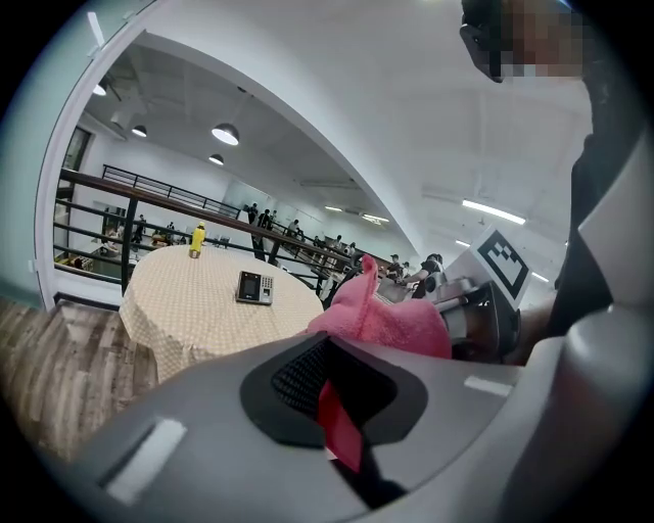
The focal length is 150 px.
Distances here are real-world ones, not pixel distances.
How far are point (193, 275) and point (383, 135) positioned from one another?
3369 mm

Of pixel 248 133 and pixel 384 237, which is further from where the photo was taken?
pixel 384 237

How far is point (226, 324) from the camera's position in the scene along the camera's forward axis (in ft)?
1.626

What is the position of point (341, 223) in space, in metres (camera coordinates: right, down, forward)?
(0.781, -1.987, 8.262)

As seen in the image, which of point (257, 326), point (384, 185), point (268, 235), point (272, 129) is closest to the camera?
point (257, 326)

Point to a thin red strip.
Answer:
(338,434)

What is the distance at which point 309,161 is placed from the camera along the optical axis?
549.5 cm

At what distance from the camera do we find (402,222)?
400.6 centimetres

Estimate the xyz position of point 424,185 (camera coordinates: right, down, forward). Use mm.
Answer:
(2886, -2209, 3888)

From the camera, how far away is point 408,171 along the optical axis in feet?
10.887

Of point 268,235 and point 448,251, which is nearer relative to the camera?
point 268,235

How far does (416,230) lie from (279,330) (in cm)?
612.5

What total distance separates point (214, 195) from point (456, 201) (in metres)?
9.417

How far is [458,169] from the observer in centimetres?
259.8

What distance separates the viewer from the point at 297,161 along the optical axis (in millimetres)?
5768

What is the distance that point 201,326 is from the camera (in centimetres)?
42.1

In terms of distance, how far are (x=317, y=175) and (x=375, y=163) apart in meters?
4.644

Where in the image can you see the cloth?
(383, 318)

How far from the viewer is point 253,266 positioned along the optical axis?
1.164m
